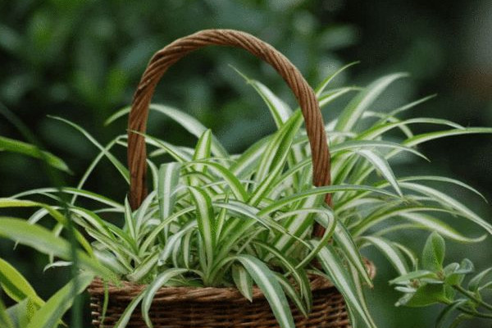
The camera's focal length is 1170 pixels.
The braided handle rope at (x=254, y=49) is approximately 19 cm in width.
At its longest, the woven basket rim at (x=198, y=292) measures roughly 26 cm.
